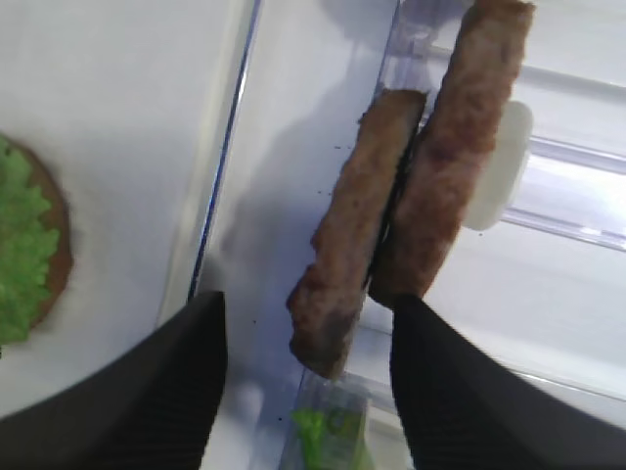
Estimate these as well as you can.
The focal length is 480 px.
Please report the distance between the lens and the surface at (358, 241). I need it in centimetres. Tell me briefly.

Measured from the camera, the surface at (358, 241) is 10.8 cm away.

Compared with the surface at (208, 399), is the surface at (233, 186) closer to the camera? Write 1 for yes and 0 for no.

0

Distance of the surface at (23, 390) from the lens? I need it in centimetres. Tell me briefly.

From the lens, the surface at (23, 390) is about 23.0 cm away.

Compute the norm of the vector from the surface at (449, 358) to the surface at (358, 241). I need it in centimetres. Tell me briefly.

The surface at (358, 241) lies at a distance from the surface at (449, 358) of about 3.3 cm.

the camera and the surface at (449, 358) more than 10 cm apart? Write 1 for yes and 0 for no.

0

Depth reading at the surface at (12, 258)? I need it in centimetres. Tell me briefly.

The depth of the surface at (12, 258) is 20.2 cm.

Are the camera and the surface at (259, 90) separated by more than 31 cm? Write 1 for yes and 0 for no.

0

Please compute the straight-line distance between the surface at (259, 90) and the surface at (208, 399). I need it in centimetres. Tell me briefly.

The Euclidean distance from the surface at (259, 90) to the surface at (208, 399) measures 13.6 cm.

